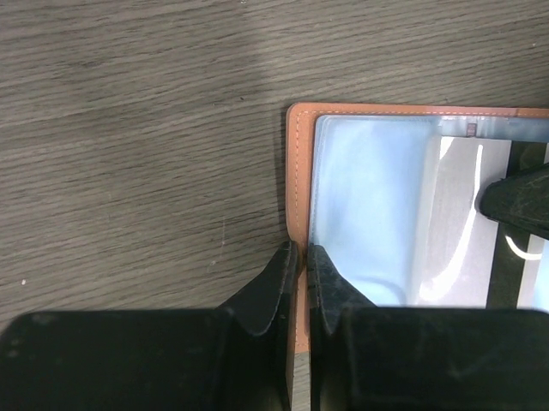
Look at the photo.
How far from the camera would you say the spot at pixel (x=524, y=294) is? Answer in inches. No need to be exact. Around 7 in.
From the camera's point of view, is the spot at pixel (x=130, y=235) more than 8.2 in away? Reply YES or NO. NO.
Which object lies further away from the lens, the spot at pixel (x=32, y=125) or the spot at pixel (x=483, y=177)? That would be the spot at pixel (x=483, y=177).
